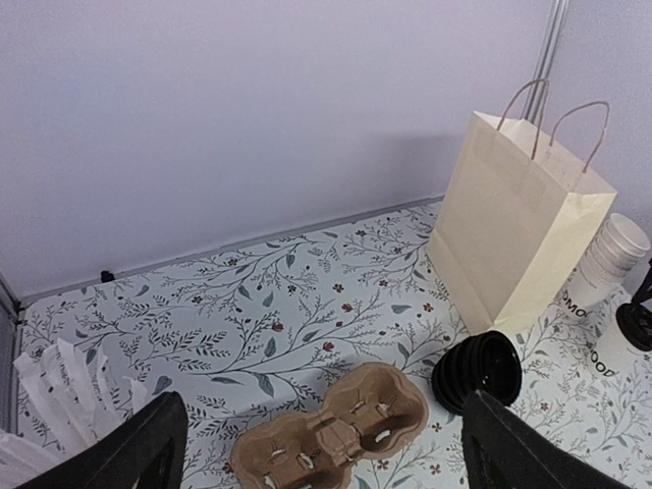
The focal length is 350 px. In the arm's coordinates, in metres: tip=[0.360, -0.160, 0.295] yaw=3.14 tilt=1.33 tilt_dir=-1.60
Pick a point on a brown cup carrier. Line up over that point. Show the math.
Brown cup carrier: pixel (372, 413)
Spot straight below the gripper: below the picture
Error right in the picture ≈ 0.088 m
Error up in the picture ≈ 0.118 m
Picture right, in the arm's axes = (cos(yaw), sin(yaw)) = (cos(3.14), sin(3.14)) = (-1.000, 0.002)
Picture up, in the arm's axes = (-sin(yaw), cos(yaw)) = (-0.002, -1.000)
Move = error right · picture right + error up · picture up = 0.088 · (-1.000, 0.002) + 0.118 · (-0.002, -1.000) = (-0.088, -0.118) m
New position = tip + move = (0.360, -0.160) + (-0.088, -0.118) = (0.272, -0.278) m
Distance to move = √((-0.088)² + (-0.118)²) = 0.147 m
Lined up already (within 0.02 m)? 0.147 ≥ 0.02, so no
